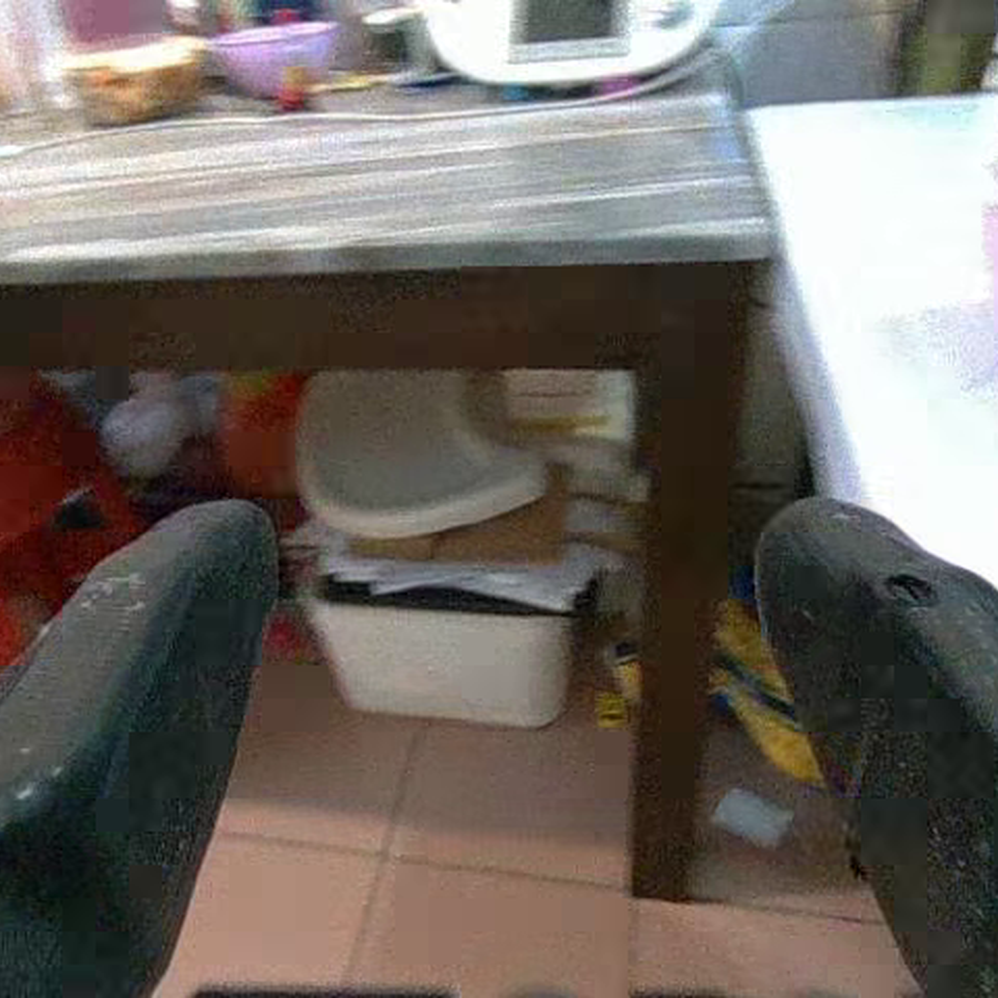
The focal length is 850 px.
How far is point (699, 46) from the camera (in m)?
0.72
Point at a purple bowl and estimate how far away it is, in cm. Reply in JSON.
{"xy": [256, 57], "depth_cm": 88.8}
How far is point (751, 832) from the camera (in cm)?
87.5
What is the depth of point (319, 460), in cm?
101.2
